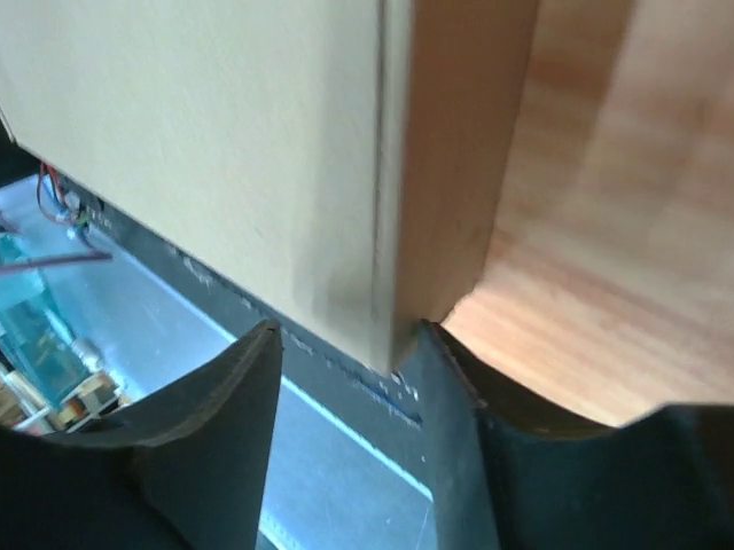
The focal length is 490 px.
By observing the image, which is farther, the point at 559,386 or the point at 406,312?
the point at 559,386

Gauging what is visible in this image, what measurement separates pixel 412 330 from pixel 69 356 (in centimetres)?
85.6

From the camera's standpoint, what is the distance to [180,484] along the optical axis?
6.3cm

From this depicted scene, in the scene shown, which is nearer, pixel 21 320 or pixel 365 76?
pixel 365 76

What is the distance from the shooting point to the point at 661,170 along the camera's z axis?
0.423ft

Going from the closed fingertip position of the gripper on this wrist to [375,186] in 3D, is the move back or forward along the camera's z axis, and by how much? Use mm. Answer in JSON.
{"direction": "back", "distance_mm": 39}

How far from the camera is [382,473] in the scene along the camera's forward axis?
1.069ft

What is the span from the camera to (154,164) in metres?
0.172

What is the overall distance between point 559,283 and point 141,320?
46.3 centimetres

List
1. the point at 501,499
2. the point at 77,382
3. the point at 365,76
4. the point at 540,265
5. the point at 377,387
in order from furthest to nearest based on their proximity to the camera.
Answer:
the point at 77,382
the point at 377,387
the point at 540,265
the point at 365,76
the point at 501,499

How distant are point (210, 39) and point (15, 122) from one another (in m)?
0.206

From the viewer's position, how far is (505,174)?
0.159m

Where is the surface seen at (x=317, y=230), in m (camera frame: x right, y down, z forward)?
(-0.013, -0.012, 0.130)

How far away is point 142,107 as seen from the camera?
157 millimetres

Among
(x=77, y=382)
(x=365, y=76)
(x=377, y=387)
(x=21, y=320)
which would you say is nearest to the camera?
(x=365, y=76)

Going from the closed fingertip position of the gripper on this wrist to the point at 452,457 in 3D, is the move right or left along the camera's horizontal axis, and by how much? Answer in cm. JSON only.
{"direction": "right", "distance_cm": 2.8}

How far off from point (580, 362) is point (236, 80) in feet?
0.483

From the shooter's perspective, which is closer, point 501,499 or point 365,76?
point 501,499

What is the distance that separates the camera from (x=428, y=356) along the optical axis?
12.4 centimetres

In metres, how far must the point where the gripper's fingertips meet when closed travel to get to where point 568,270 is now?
0.081

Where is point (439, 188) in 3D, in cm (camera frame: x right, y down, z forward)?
(1.8, -2.1, 12.2)

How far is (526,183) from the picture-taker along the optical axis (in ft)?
0.509

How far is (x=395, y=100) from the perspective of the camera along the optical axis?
96 mm

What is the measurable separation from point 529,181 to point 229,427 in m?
0.116

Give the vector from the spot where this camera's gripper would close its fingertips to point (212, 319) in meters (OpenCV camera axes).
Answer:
(-0.107, 0.017, 0.225)

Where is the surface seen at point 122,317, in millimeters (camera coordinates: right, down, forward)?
(-287, 50, 564)

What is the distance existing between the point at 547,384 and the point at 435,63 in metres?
0.142
